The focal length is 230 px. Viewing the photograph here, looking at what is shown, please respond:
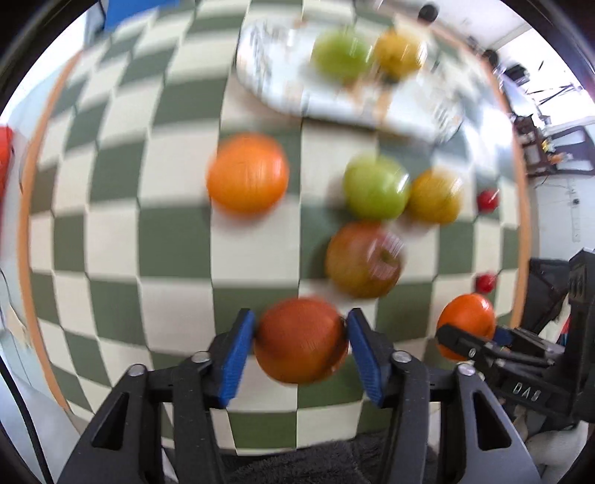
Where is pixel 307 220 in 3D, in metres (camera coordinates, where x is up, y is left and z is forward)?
(0.032, -0.008, 0.223)

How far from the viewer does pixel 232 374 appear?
79 mm

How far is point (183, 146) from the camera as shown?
0.201 m

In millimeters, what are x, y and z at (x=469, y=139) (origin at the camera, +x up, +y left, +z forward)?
(180, -270, 254)

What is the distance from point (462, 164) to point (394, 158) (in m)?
0.128

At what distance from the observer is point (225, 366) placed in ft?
0.246

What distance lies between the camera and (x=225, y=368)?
0.074 metres

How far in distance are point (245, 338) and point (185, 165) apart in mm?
189

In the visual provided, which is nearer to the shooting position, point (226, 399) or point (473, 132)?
point (226, 399)

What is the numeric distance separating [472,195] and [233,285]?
1.115 feet

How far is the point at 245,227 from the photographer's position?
0.215m

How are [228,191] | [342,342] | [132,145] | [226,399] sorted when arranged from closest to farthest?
[226,399] → [342,342] → [228,191] → [132,145]

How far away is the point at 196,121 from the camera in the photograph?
0.659ft

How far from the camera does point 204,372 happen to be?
7.1 centimetres

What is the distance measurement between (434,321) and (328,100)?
0.301 meters

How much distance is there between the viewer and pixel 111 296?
0.195m

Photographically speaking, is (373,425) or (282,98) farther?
(373,425)

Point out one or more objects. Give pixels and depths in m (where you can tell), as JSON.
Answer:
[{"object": "red-green apple", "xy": [364, 258], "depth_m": 0.174}, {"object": "checkered tablecloth", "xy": [178, 238], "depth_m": 0.206}, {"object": "yellow fruit", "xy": [398, 51]}, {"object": "patterned plate", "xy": [268, 67], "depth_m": 0.199}, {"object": "green apple", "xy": [340, 53]}]
